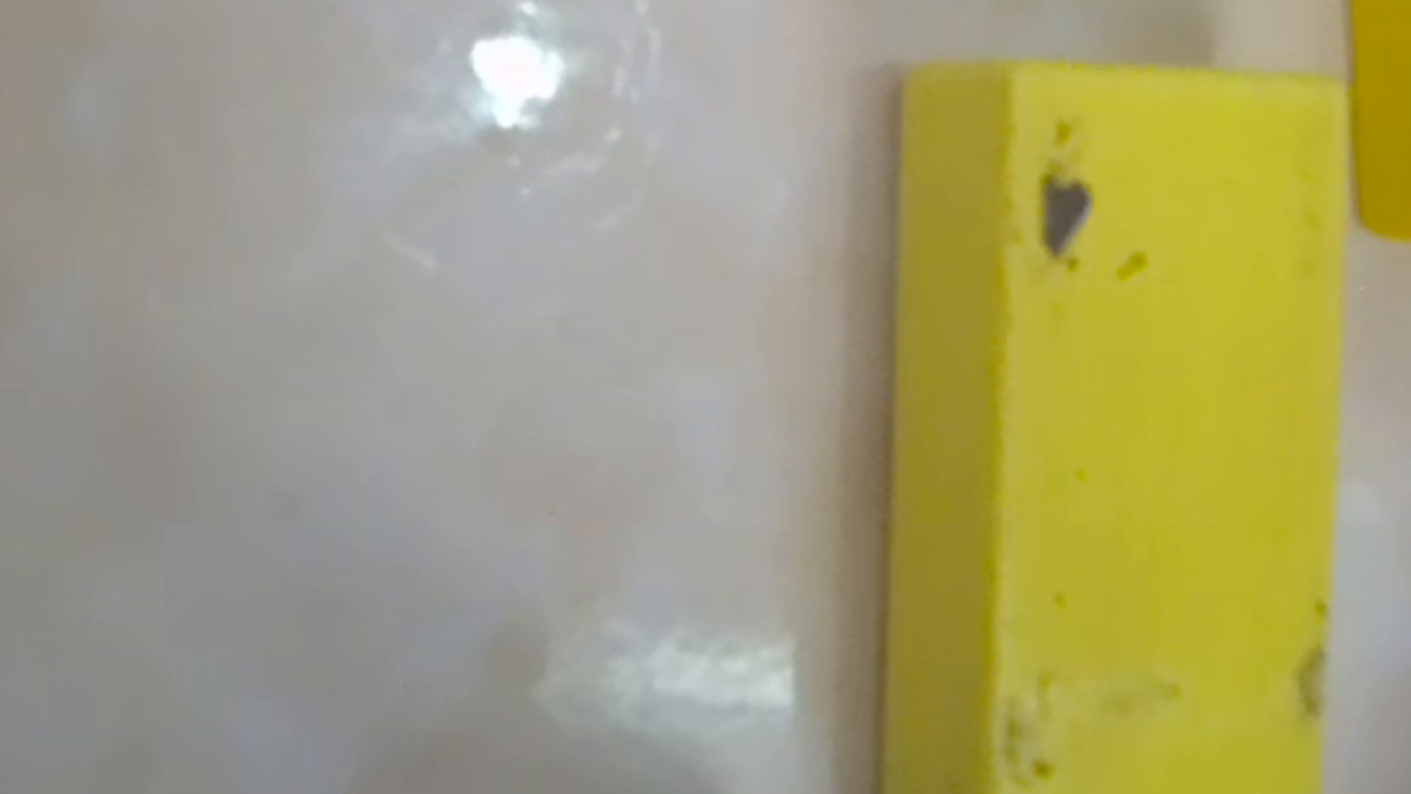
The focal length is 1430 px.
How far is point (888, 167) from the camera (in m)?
0.100
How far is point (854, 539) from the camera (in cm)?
10.0
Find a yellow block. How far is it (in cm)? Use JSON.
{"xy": [1124, 203], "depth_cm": 9.1}
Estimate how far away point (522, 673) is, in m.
0.091
